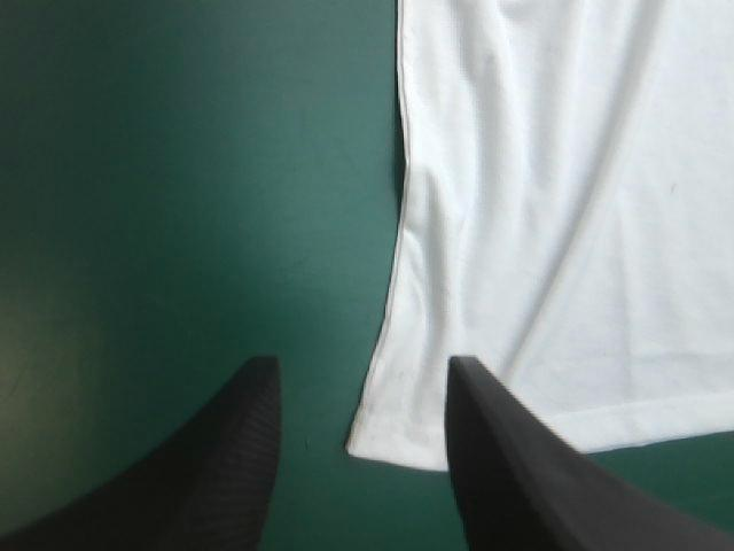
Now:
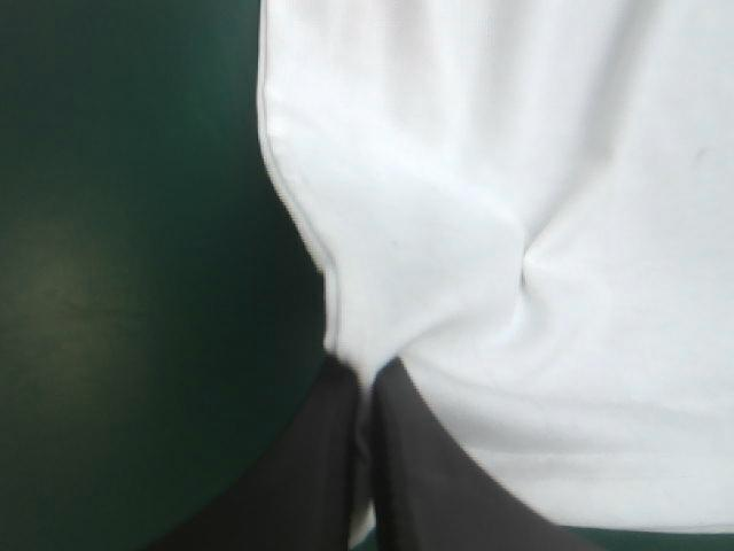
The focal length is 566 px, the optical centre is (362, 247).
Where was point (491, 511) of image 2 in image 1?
on the gripper
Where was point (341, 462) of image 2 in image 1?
on the gripper
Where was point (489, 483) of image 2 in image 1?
on the gripper
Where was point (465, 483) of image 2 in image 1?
on the gripper
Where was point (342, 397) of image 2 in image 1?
on the gripper
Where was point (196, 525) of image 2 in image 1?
on the gripper
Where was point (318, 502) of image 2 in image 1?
on the gripper
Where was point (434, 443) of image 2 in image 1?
on the gripper
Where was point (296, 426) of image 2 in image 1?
on the gripper
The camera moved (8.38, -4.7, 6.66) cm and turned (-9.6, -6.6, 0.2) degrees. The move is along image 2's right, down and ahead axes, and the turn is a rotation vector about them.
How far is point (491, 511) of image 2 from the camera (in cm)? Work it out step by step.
Same point in image 1: it moves with the camera, so can't triangulate
Estimated depth: about 6.6 cm
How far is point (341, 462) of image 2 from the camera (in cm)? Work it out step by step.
Same point in image 1: it moves with the camera, so can't triangulate
Estimated depth: about 8.2 cm
